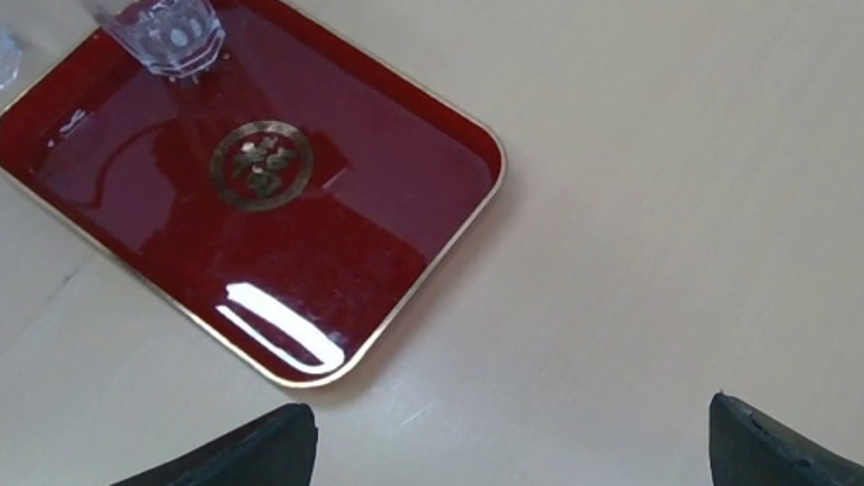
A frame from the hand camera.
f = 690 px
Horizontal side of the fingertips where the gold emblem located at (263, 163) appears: left
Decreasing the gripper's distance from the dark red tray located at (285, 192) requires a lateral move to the left.
